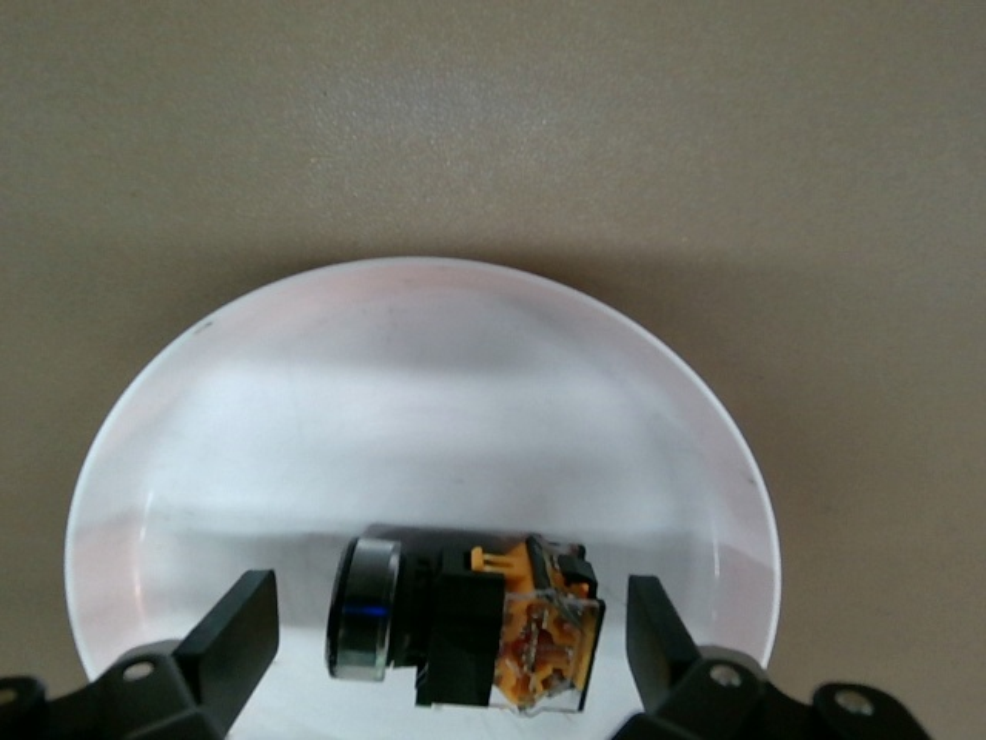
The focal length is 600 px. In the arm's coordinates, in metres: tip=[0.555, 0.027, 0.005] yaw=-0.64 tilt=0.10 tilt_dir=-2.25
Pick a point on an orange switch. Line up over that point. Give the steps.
Orange switch: pixel (462, 625)
Where the gripper would land: (457, 589)
Offset right in the picture ≈ 0.003 m
Offset up in the picture ≈ 0.003 m
Picture right, in the arm's axes = (cos(yaw), sin(yaw)) = (cos(-0.64), sin(-0.64)) = (0.802, -0.597)
Picture up, in the arm's axes = (-sin(yaw), cos(yaw)) = (0.597, 0.802)
Move = offset right × picture right + offset up × picture up = 0.003 × (0.802, -0.597) + 0.003 × (0.597, 0.802) = (0.004, 0.001) m
Target = tip + move = (0.555, 0.027) + (0.004, 0.001) = (0.559, 0.028) m
Length of the move = √(0.004² + 0.001²) = 0.004 m
Already lined up (within 0.02 m)? 0.004 < 0.02, so yes
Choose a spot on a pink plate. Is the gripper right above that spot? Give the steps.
Pink plate: pixel (433, 401)
Where the gripper would land: (457, 589)
Offset right in the picture ≈ -0.005 m
Offset up in the picture ≈ 0.052 m
Picture right, in the arm's axes = (cos(yaw), sin(yaw)) = (cos(-0.64), sin(-0.64)) = (0.802, -0.597)
Picture up, in the arm's axes = (-sin(yaw), cos(yaw)) = (0.597, 0.802)
Move = offset right × picture right + offset up × picture up = -0.005 × (0.802, -0.597) + 0.052 × (0.597, 0.802) = (0.027, 0.045) m
Target = tip + move = (0.555, 0.027) + (0.027, 0.045) = (0.582, 0.072) m
Length of the move = √(0.027² + 0.045²) = 0.052 m
Lined up (within 0.02 m)? 0.052 ≥ 0.02, so no
